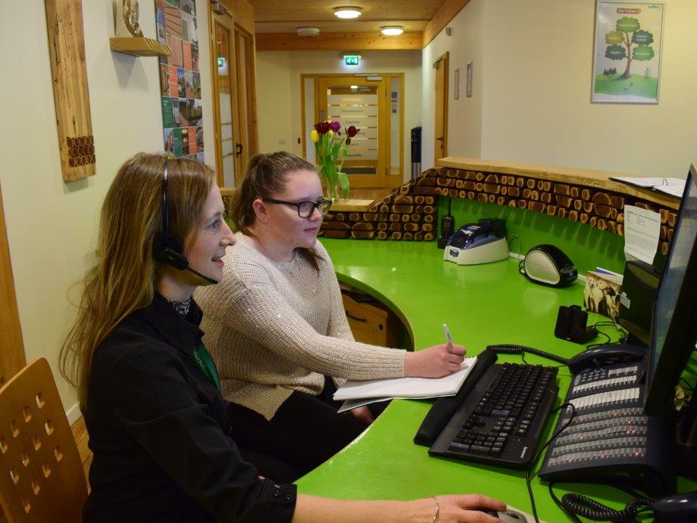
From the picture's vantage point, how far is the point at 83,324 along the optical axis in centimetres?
109

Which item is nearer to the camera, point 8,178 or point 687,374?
point 687,374

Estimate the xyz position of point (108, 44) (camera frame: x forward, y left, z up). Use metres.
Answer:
(3.46, 1.28, 1.16)

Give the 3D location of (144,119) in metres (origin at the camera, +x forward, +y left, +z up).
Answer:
(3.98, 1.26, 0.87)

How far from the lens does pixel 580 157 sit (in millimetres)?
5369

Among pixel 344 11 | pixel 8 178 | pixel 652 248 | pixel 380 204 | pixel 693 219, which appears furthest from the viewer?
pixel 344 11

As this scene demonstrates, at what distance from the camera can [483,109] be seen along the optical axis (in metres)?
5.33

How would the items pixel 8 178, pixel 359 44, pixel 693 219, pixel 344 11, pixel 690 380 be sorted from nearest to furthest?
pixel 693 219, pixel 690 380, pixel 8 178, pixel 344 11, pixel 359 44

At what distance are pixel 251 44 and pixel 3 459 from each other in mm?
7352

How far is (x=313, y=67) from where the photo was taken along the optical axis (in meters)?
11.6

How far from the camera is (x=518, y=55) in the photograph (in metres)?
5.22

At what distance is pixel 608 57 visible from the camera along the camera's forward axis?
5.10m

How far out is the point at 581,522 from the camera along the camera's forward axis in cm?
97

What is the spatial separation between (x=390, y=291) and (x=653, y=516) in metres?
1.46

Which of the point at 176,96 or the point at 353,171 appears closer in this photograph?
the point at 176,96

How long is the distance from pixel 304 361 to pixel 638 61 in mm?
4638

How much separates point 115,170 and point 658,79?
423 centimetres

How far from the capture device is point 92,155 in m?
3.16

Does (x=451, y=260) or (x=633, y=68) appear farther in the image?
(x=633, y=68)

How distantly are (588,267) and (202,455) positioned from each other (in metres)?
1.83

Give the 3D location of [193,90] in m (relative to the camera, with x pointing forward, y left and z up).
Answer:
(4.99, 1.19, 1.32)

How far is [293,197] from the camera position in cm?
181

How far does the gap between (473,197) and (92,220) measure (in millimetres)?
1878
